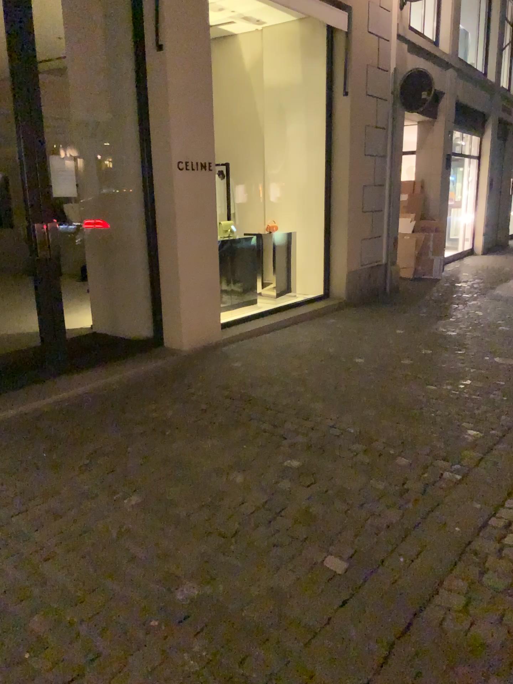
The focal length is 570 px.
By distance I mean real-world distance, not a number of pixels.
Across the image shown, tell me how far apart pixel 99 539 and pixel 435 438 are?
2.12 meters

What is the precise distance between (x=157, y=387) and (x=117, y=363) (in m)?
0.60

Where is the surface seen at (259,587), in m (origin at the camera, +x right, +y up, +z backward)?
(0.01, -0.99, -2.20)

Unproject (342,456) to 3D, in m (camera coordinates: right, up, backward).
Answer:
(0.50, -0.71, -3.30)

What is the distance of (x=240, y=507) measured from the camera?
277 centimetres

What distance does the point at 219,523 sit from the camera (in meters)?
2.63

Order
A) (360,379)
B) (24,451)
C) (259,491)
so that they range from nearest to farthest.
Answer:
(259,491) < (24,451) < (360,379)

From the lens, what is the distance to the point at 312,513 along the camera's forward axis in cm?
272

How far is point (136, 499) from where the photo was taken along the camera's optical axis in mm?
2826

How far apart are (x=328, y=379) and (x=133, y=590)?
8.91 feet

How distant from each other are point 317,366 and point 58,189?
256 centimetres

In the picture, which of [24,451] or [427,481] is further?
[24,451]

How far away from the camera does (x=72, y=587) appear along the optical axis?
219 centimetres

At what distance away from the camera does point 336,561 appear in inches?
93.2

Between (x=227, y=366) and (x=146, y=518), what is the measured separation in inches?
92.9

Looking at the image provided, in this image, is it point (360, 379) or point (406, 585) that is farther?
point (360, 379)

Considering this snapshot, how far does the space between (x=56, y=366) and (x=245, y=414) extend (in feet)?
5.23

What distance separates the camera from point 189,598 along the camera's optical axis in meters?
2.14

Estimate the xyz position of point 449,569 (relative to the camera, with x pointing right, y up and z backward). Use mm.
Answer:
(785, -951, -2297)

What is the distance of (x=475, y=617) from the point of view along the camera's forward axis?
6.62ft

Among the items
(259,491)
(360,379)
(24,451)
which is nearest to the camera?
(259,491)

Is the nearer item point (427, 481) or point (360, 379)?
point (427, 481)

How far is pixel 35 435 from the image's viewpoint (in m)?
3.55
